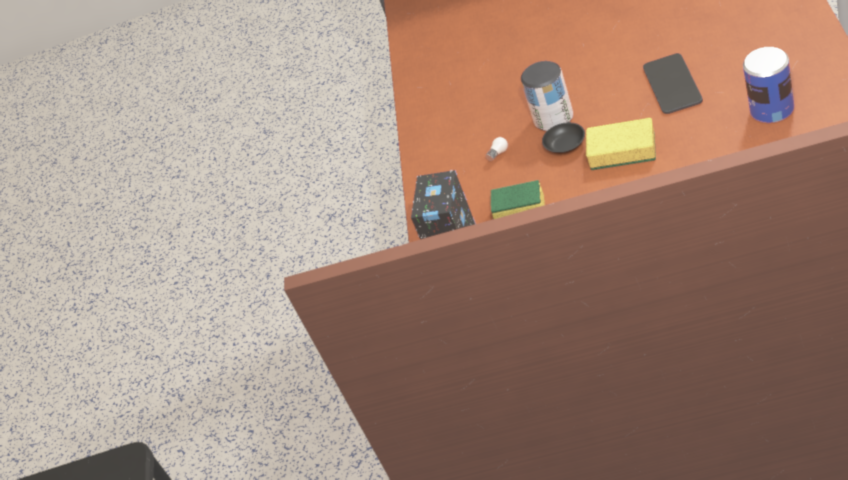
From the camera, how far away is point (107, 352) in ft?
11.39

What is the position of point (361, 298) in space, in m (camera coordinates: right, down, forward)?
(-0.068, 0.064, 1.373)

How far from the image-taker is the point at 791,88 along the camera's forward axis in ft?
6.89

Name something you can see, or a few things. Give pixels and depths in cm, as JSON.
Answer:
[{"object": "can", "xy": [546, 94], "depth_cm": 221.9}]

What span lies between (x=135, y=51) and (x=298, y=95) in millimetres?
845

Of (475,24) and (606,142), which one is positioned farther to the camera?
(475,24)

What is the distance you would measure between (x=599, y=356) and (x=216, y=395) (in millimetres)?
1931

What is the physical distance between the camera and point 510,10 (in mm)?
2586

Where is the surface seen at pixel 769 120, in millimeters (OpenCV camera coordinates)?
(584, -202, 2120)

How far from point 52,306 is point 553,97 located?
201.9cm

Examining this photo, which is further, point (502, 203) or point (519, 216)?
point (502, 203)

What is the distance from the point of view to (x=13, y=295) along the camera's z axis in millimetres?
3777

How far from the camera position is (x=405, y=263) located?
4.402 feet

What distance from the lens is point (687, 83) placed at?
7.381 ft

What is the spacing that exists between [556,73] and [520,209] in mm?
272

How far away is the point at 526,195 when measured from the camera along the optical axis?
6.967 feet

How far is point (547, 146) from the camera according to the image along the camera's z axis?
2.24m

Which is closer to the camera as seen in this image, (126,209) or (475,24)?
(475,24)
